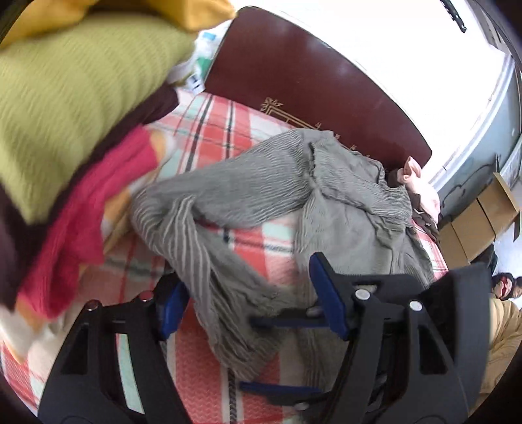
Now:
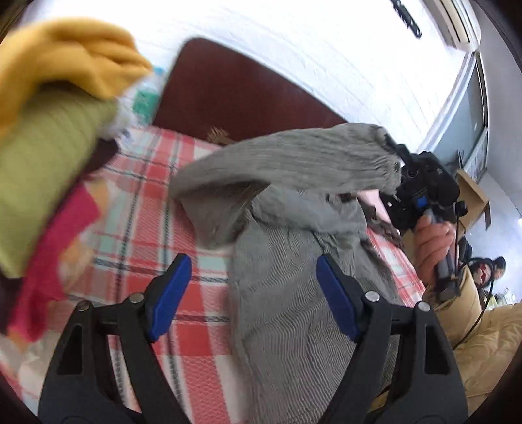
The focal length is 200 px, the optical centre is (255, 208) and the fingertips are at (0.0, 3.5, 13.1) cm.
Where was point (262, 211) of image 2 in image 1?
[323, 183]
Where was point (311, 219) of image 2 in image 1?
[364, 199]
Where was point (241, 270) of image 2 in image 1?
[306, 240]
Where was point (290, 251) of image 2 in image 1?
[349, 227]
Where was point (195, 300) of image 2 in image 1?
[259, 271]
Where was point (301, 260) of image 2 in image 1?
[358, 237]
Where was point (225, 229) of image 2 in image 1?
[289, 197]
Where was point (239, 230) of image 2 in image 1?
[303, 199]
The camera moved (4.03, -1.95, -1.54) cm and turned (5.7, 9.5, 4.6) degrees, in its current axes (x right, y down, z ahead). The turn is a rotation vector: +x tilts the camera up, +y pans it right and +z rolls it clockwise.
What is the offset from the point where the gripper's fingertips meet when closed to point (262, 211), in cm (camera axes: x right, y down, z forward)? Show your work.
Same point in image 1: (323, 183)
Lens distortion: too large to triangulate
Depth ~ 32.7 cm
Right of the camera = (x - centre x) * depth / focal length = (262 - 255) * 32.7 / 200 = 1.1 cm
Down from the camera = (y - centre y) * depth / focal length = (211 - 208) * 32.7 / 200 = 0.5 cm
From the fingertips = (right, down, depth) - fingertips = (1.1, 0.5, 32.7) - (0.0, 3.5, 13.1) = (1.1, -3.0, 19.6) cm
If I closed now, would that point be between the fingertips? no
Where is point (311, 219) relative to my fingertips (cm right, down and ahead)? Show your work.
Same point in image 1: (364, 199)
Lens distortion: too large to triangulate
Depth ~ 37.1 cm
Right of the camera ~ 10.7 cm
Down from the camera ~ 2.1 cm
From the fingertips = (right, down, depth) - fingertips = (10.7, 2.1, 37.1) - (0.0, 3.5, 13.1) = (10.7, -1.4, 24.0) cm
If I closed now, would that point be between the fingertips? no
